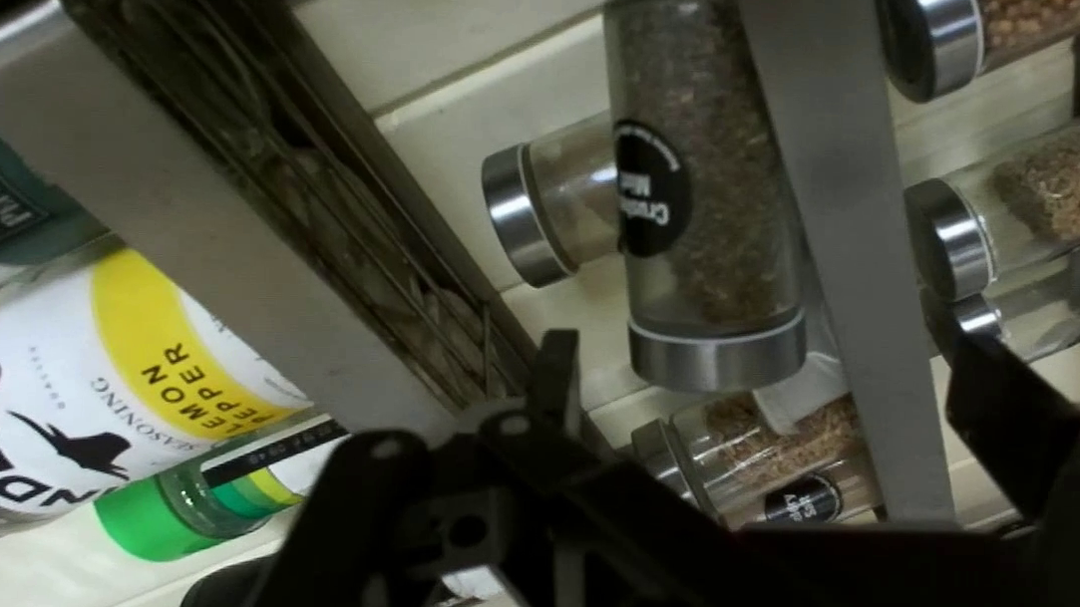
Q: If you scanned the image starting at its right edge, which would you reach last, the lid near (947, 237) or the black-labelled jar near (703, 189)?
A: the black-labelled jar
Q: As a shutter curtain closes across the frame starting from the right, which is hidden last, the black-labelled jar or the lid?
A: the black-labelled jar
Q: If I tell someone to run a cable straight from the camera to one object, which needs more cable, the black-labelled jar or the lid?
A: the lid
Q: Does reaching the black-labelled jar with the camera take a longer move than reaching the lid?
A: no
